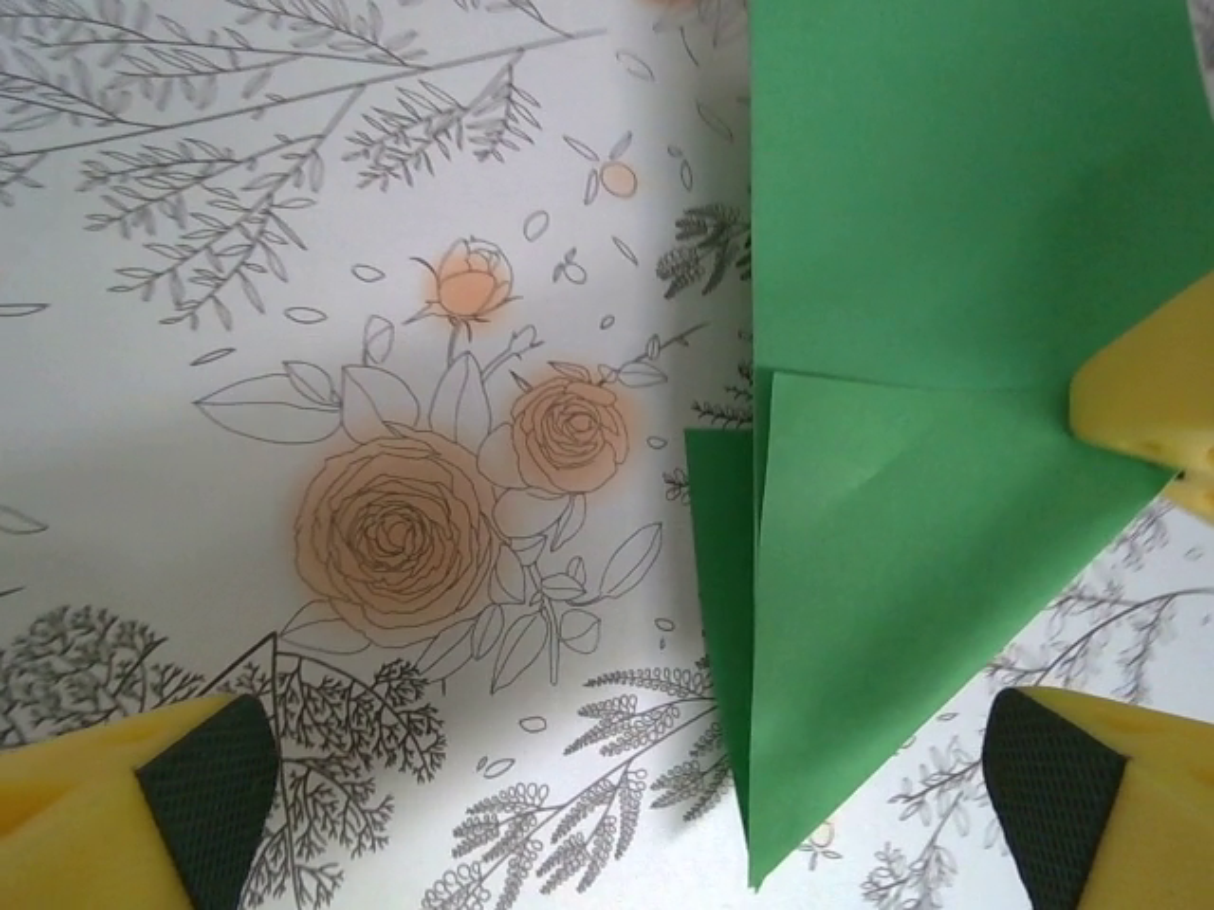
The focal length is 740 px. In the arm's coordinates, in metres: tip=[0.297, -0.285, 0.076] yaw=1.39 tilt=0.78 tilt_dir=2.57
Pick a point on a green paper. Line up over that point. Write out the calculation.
Green paper: at (911, 569)
Going straight down, the gripper lands at: (521, 698)
Gap right in the image ≈ 0.069 m
Gap up in the image ≈ 0.024 m
Image right, in the arm's axes = (cos(yaw), sin(yaw)) = (cos(1.39), sin(1.39)) = (0.180, 0.984)
Image up, in the arm's axes = (-sin(yaw), cos(yaw)) = (-0.984, 0.180)
Move = gap right × image right + gap up × image up = 0.069 × (0.180, 0.984) + 0.024 × (-0.984, 0.180) = (-0.011, 0.072) m
Goal = tip + move = (0.297, -0.285) + (-0.011, 0.072) = (0.286, -0.213) m
Distance to move = √((-0.011)² + 0.072²) = 0.073 m
Lined up before moving (within 0.02 m)? 0.073 ≥ 0.02, so no
